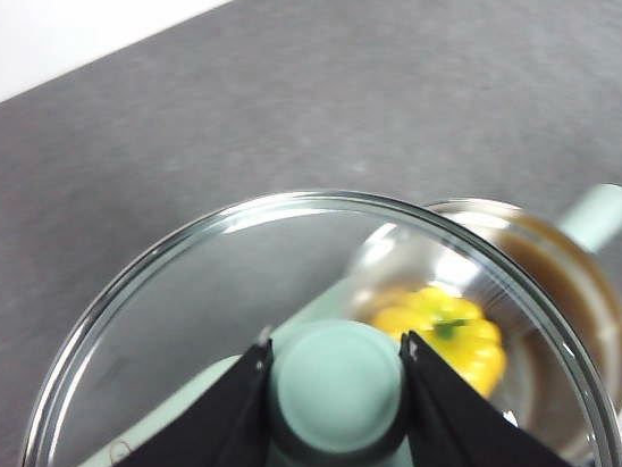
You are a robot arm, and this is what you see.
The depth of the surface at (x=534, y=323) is 15 centimeters.
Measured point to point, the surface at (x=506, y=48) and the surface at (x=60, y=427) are 61 centimeters apart.
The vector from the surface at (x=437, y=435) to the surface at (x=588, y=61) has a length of 63 centimeters.
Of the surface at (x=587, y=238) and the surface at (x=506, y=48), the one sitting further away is the surface at (x=506, y=48).
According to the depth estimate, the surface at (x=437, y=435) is 9 centimeters from the camera.
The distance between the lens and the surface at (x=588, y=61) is 59 centimeters.
